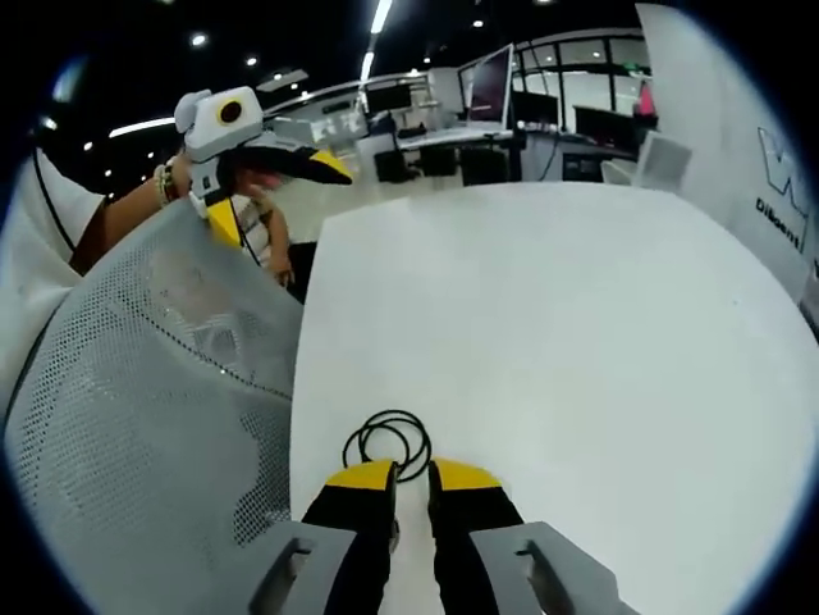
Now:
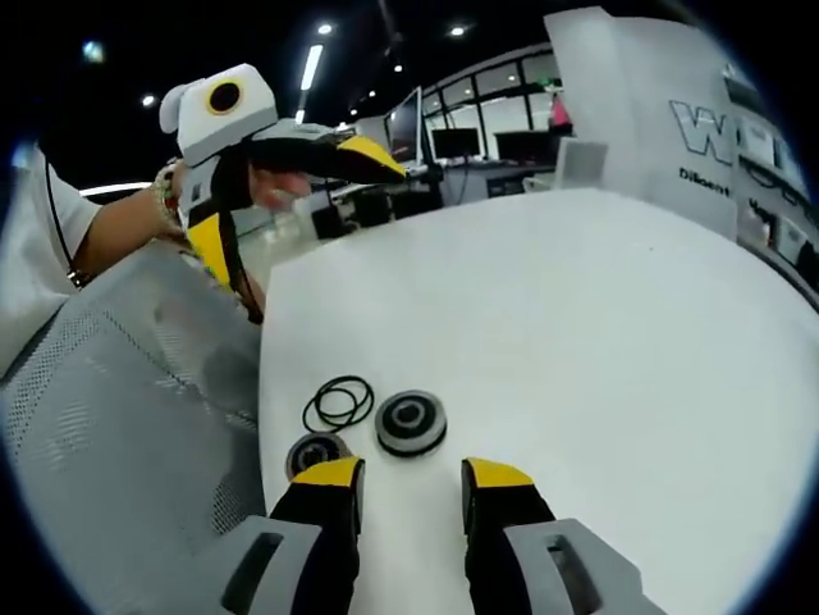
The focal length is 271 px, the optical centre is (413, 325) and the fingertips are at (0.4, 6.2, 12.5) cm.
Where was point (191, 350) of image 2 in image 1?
[214, 322]
